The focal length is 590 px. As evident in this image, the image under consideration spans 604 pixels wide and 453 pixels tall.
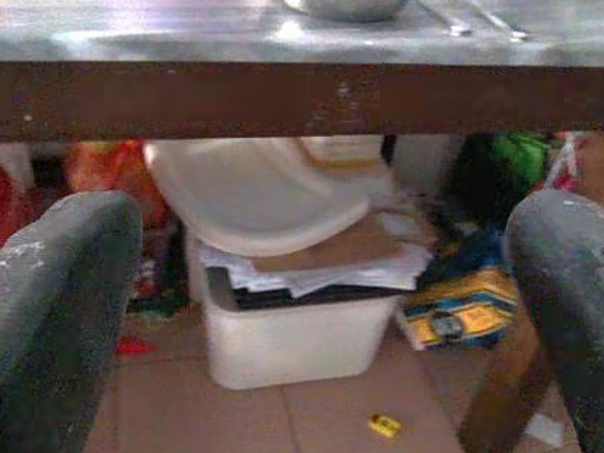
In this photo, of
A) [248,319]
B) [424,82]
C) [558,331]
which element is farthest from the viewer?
[248,319]

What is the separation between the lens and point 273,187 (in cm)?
99.3

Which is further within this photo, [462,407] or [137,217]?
[462,407]

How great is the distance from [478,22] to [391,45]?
0.378ft

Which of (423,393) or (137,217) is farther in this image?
(423,393)

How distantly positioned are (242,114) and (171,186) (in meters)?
0.537

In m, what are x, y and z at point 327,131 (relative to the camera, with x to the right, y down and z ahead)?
(0.021, -0.080, 0.491)

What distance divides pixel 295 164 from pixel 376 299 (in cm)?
27.4

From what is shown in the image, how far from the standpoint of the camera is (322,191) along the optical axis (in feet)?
3.258

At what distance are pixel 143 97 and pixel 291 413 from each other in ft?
2.353

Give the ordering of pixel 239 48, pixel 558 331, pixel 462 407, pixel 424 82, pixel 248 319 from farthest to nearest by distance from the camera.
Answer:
1. pixel 462 407
2. pixel 248 319
3. pixel 424 82
4. pixel 239 48
5. pixel 558 331

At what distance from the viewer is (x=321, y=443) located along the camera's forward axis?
37.95 inches

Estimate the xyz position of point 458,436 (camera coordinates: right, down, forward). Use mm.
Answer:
(257, 346, 991)

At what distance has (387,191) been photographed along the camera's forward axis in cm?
106.9

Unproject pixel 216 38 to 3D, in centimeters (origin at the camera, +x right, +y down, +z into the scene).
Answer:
(-6.0, -13.1, 40.0)

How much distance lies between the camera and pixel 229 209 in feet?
3.091

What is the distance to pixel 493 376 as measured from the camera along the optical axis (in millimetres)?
865

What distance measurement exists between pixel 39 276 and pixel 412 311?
102.5cm

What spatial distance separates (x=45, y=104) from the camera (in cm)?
39.9

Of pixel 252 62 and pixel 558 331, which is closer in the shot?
pixel 558 331

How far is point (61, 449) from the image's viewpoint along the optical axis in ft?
0.234

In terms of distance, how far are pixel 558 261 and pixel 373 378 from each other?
103.0 cm

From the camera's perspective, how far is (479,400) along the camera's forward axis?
90.9cm
